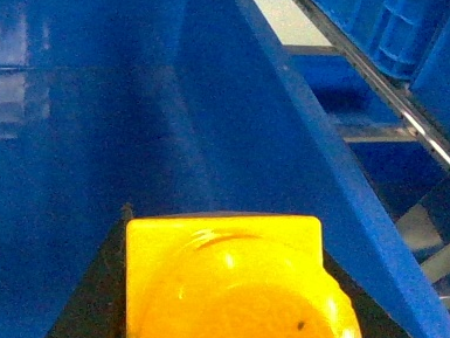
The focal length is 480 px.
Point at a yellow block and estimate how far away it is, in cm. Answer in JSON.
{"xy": [240, 317], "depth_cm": 6.1}
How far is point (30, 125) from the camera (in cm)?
51.5
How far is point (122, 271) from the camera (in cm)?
7.4
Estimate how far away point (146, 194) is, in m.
0.461
